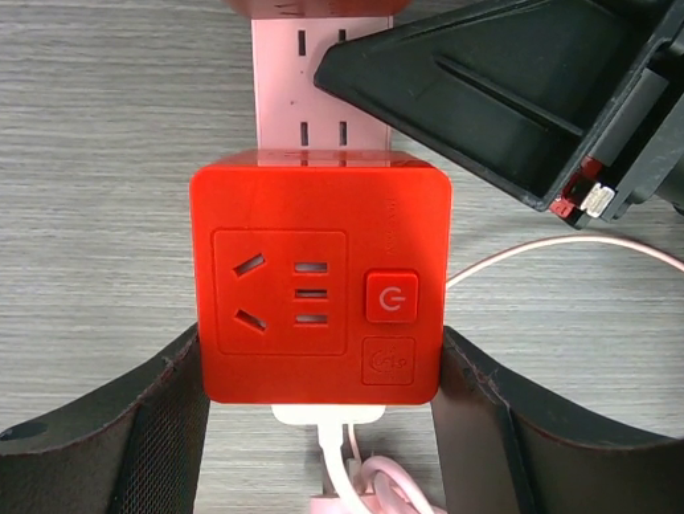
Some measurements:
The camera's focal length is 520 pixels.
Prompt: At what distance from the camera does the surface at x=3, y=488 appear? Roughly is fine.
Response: 42 millimetres.

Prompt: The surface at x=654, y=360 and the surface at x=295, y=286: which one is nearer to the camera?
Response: The surface at x=295, y=286.

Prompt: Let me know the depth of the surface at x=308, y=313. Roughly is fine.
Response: 122 millimetres.

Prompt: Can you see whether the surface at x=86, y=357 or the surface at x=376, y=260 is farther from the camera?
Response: The surface at x=86, y=357.

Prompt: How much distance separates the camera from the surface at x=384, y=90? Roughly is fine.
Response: 157 millimetres.

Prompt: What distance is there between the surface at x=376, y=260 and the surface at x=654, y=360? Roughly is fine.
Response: 226 millimetres.

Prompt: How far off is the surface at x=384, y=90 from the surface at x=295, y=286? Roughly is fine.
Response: 72 millimetres.

